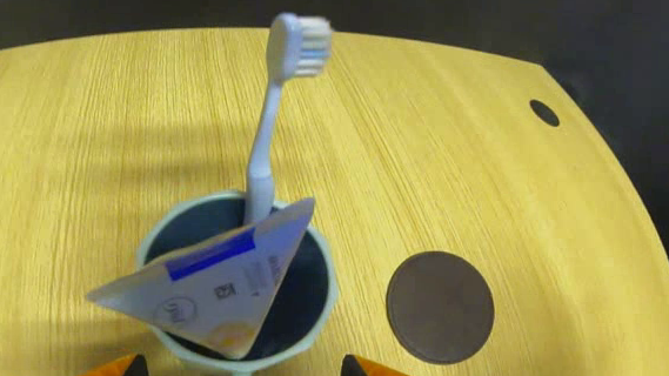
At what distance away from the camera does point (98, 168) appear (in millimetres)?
282

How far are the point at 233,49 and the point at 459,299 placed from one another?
0.396 metres

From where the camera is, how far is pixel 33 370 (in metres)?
0.170

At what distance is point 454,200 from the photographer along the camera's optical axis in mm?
378

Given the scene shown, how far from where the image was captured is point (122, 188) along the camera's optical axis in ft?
0.918

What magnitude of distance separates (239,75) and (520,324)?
421 millimetres

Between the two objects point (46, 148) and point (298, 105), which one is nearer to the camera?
point (46, 148)

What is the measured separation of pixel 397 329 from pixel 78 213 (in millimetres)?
282

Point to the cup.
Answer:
(303, 293)

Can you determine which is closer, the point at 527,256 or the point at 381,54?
the point at 527,256

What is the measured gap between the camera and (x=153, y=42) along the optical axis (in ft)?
1.295

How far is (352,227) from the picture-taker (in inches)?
12.57

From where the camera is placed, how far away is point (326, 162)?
0.355 m

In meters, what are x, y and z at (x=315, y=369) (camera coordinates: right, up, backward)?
(-0.006, -0.146, -0.240)

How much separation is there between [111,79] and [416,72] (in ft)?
1.284

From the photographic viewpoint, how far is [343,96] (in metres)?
0.419

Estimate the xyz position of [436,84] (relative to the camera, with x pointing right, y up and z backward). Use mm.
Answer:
(148, 161, -494)

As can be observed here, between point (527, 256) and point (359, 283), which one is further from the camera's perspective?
point (527, 256)
